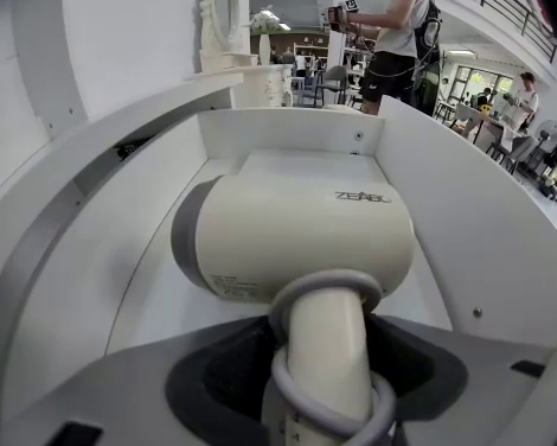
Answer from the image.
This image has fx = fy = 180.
Of the hair dryer @ x=292, y=241 and the spot at pixel x=258, y=84, is the latter farther from the camera? Return a boolean.
true
Can you estimate how far the hair dryer @ x=292, y=241 is from the spot at pixel x=433, y=262? Reply in plain English.
Approximately 0.141 m.
Is distance camera to the spot at pixel x=435, y=295 smaller than 0.04 m? Return a boolean.
false
How far back from the lens is the spot at pixel x=311, y=324? Reply in plain English.
0.063 m.
In this picture, how far from the camera is the spot at pixel x=303, y=323? Reply in plain English.
It's 0.065 m away.
Need the farther of the spot at pixel x=325, y=127 and the spot at pixel x=433, y=262 from the camera. Reply in plain English.
The spot at pixel x=325, y=127, I'd say.
What's the distance to the spot at pixel x=279, y=68 from the camera position? Reply in plain English.
0.888 m from the camera.
